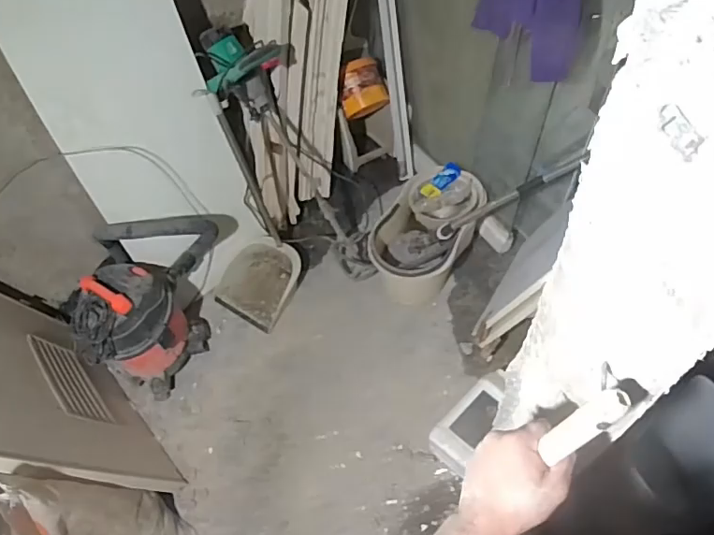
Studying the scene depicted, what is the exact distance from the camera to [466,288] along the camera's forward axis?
71.45 inches

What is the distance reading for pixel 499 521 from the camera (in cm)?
41.6

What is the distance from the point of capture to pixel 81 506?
3.486 feet

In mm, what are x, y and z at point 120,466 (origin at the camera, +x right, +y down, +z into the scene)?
(-670, 504, 1428)

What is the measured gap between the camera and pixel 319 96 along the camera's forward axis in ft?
5.954

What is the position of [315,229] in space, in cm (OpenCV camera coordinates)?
(-14.4, -13.7, 201.8)

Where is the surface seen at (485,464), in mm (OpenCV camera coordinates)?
(106, 162, 448)

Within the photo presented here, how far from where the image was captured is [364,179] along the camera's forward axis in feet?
6.916

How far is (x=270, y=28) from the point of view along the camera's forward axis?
154.7cm

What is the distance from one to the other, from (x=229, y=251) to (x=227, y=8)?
828 mm

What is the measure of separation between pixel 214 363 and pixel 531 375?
1.373 meters

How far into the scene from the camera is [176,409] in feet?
5.616

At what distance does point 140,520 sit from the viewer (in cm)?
132.0

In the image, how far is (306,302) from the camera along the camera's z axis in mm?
1868
